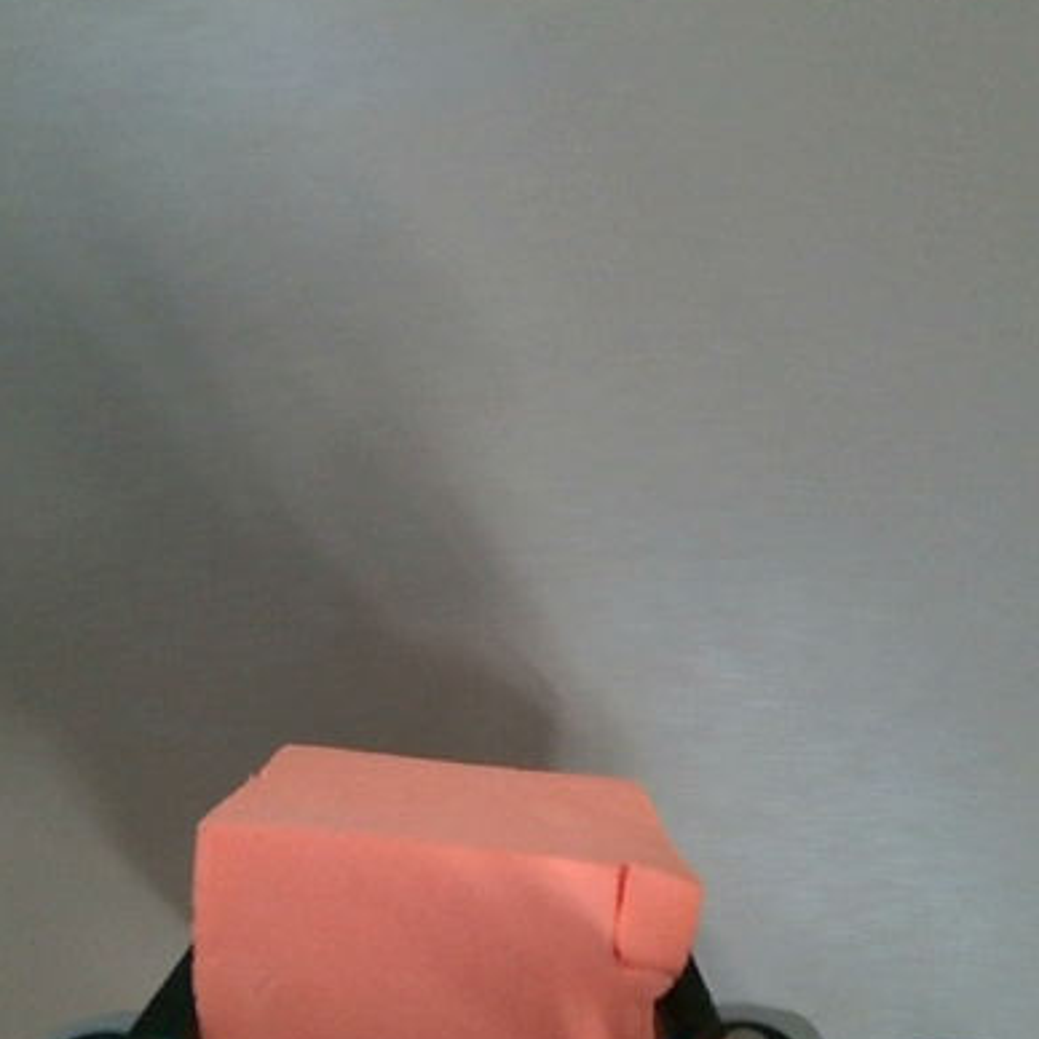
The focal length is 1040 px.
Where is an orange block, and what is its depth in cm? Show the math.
Location: (443, 946)
Edges: (194, 974), (676, 974)
Apparent span = 676 - 194 = 482 px
Real span ≈ 5.8 cm
Depth = focal length · real span / apparent span = 1040 · 5.8 / 482 = 12.5 cm
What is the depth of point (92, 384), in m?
0.199
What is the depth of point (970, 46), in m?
0.203
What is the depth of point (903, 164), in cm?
20.3
